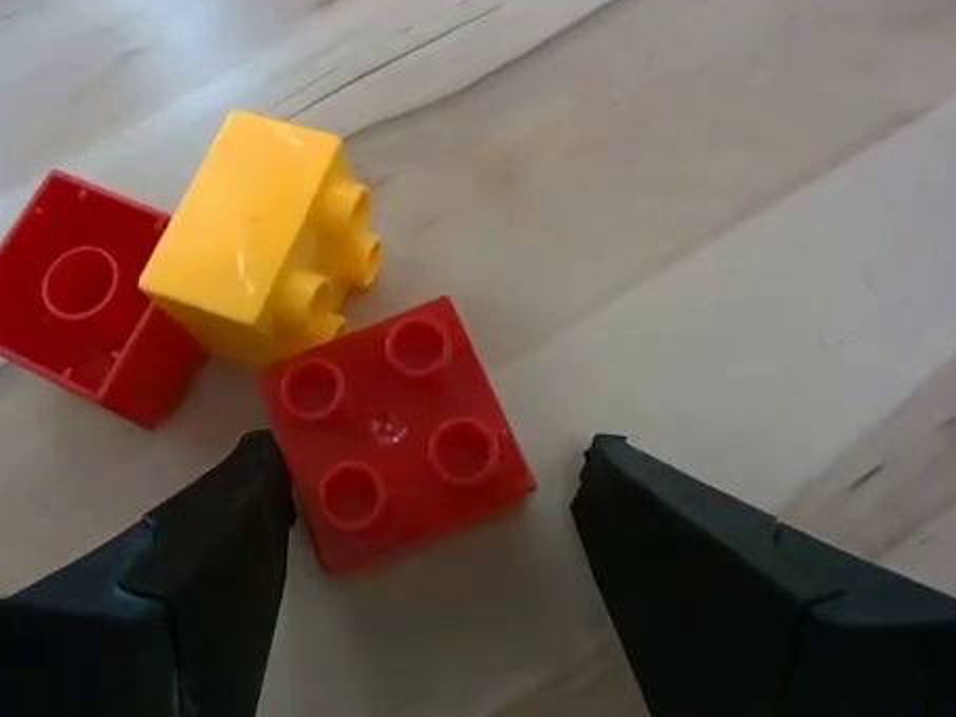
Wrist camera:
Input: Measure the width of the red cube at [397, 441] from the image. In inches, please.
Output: Something like 1.2 in.
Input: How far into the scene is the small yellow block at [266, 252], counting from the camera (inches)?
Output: Looks like 3.6 in.
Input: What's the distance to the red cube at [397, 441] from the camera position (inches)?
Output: Depth: 3.7 in.
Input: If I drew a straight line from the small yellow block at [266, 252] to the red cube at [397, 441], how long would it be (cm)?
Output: Straight line: 3.1 cm.
